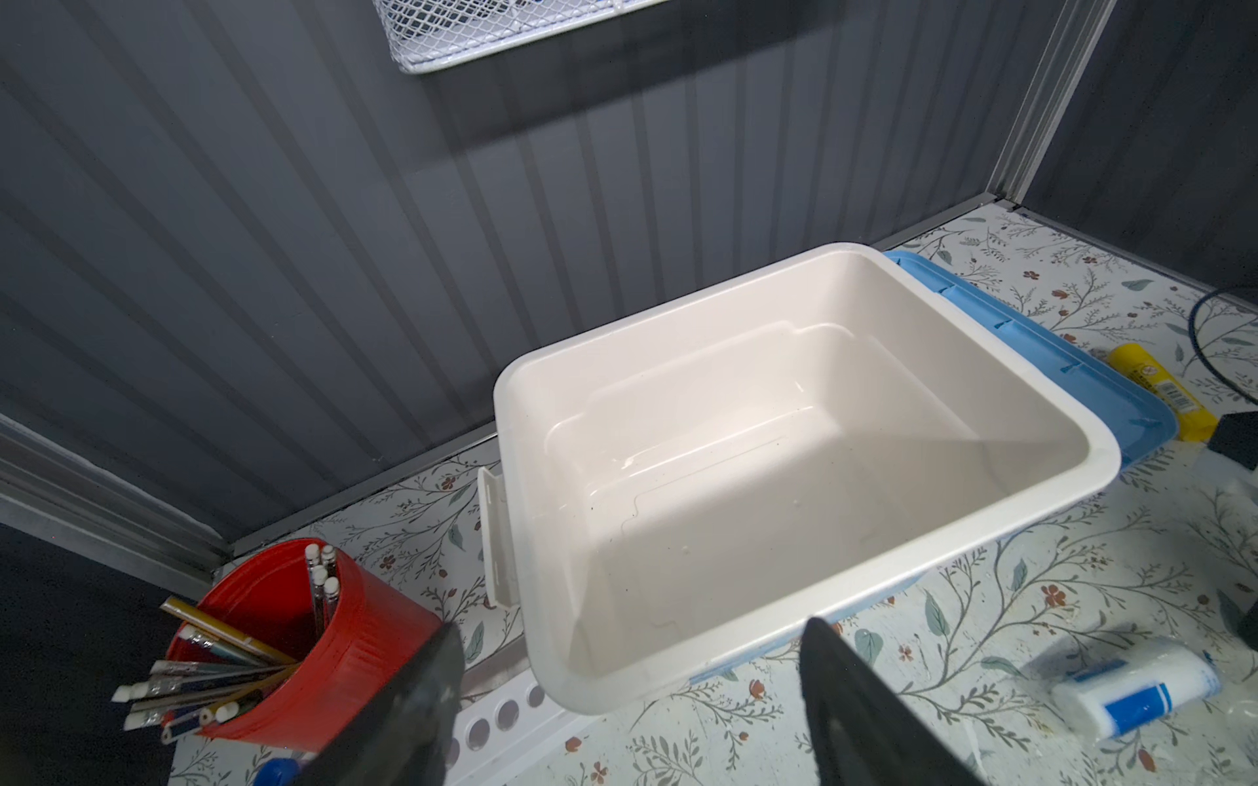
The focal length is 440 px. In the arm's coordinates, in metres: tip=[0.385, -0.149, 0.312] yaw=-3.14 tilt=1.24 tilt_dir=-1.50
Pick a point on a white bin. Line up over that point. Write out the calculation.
White bin: at (780, 440)
Going straight down, the gripper lands at: (705, 784)
Offset right in the picture ≈ 0.111 m
Offset up in the picture ≈ 0.256 m
Picture right, in the arm's axes = (cos(yaw), sin(yaw)) = (cos(-3.14), sin(-3.14)) = (-1.000, -0.002)
Picture up, in the arm's axes = (-sin(yaw), cos(yaw)) = (0.002, -1.000)
Move = offset right · picture right + offset up · picture up = 0.111 · (-1.000, -0.002) + 0.256 · (0.002, -1.000) = (-0.110, -0.256) m
New position = tip + move = (0.385, -0.149) + (-0.110, -0.256) = (0.275, -0.405) m
Length of the move = √((-0.110)² + (-0.256)²) = 0.279 m
Lined up to begin with (within 0.02 m)? 0.279 ≥ 0.02, so no
